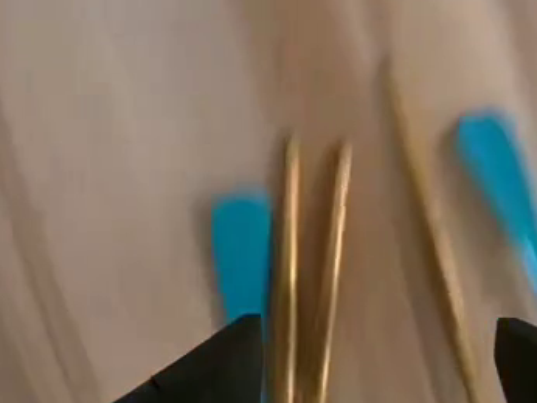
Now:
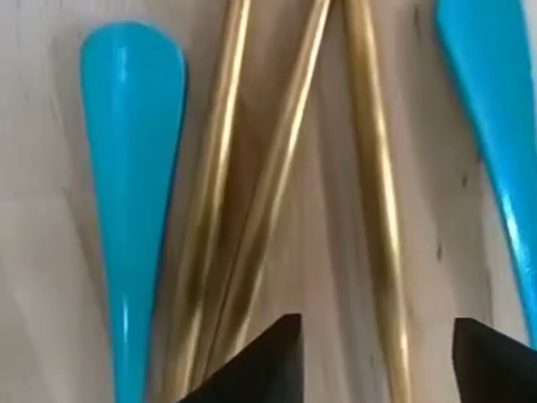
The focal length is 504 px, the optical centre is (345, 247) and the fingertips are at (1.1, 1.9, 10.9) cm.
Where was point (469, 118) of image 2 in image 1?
[485, 197]
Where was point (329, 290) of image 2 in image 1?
[417, 348]
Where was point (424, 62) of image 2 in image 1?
[453, 172]
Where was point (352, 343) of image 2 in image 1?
[437, 380]
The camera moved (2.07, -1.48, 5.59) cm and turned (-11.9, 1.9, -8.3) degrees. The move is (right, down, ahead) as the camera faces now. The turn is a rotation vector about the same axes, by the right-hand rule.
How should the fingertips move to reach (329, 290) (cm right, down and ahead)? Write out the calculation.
Match in image 1: (417, 348)
Lens distortion: small
Without the rotation = (417, 348) rotated by (11.9, -1.9, 8.3) degrees = (391, 250)
Disparity in x = 391 − 329 = 62 px
Pixels from centre = 391 − 345 = 46 px
Depth = (focal length × move right − pixels from centre × move ahead) ÷ disparity = (504 × 2.07 − 46 × 5.59) ÷ 62 = (1043.28 − 257.14) ÷ 62 = 786.14 ÷ 62 = 12.7 cm
Right of the camera = (x − centre x) × depth ÷ focal length = (329 − 345) × 12.7 ÷ 504 = -0.4 cm
Down from the camera = (y − centre y) × depth ÷ focal length = (290 − 247) × 12.7 ÷ 504 = 1.1 cm
From the fingertips = (right, down, depth) − fingertips = (-0.4, 1.1, 12.7) − (1.1, 1.9, 10.9) = (-1.5, -0.8, 1.8) cm
Between the fingers? no
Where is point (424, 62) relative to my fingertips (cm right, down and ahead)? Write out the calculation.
Match in image 1: (453, 172)
Lens distortion: small
Without the rotation = (453, 172) rotated by (11.9, -1.9, 8.3) degrees = (459, 78)
Disparity in x = 459 − 424 = 35 px
Pixels from centre = 459 − 345 = 114 px
Depth = (focal length × move right − pixels from centre × move ahead) ÷ disparity = (504 × 2.07 − 114 × 5.59) ÷ 35 = (1043.28 − 637.26) ÷ 35 = 406.02 ÷ 35 = 11.6 cm
Right of the camera = (x − centre x) × depth ÷ focal length = (424 − 345) × 11.6 ÷ 504 = 1.8 cm
Down from the camera = (y − centre y) × depth ÷ focal length = (62 − 247) × 11.6 ÷ 504 = -4.3 cm
From the fingertips = (right, down, depth) − fingertips = (1.8, -4.3, 11.6) − (1.1, 1.9, 10.9) = (0.7, -6.2, 0.7) cm
Between the fingers? no
